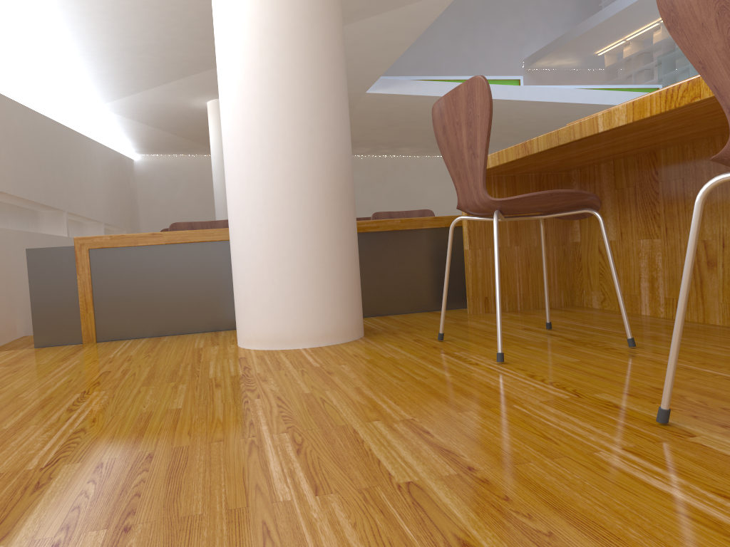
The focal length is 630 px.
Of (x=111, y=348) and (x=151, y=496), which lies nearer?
(x=151, y=496)

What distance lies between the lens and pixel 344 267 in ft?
6.61

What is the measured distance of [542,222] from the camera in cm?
190

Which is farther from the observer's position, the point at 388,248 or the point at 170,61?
the point at 170,61

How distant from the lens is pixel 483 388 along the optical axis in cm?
127

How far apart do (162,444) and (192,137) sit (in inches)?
425

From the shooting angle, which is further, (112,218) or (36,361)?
(112,218)

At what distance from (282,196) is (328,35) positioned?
0.53 m

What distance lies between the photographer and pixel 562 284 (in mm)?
2618

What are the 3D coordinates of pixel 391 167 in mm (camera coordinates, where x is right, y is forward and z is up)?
(574, 13955, 2353)

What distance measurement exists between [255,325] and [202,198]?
38.0 feet

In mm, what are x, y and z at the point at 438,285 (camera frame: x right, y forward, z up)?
(319, 2756, -51)

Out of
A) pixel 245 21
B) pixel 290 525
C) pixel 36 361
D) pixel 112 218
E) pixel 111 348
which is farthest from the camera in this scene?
pixel 112 218

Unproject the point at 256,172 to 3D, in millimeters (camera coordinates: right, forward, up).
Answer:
(-333, 1936, 311)

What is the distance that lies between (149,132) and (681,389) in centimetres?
1052

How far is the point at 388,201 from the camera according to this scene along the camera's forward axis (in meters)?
14.0

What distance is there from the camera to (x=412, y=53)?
14002mm

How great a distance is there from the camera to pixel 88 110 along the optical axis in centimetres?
874

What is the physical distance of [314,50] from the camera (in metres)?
1.94

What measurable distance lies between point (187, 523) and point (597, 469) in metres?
0.50

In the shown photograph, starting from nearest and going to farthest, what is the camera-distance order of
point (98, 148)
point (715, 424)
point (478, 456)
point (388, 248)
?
point (478, 456) < point (715, 424) < point (388, 248) < point (98, 148)

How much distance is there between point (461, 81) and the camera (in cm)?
959

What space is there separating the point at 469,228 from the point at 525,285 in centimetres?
33
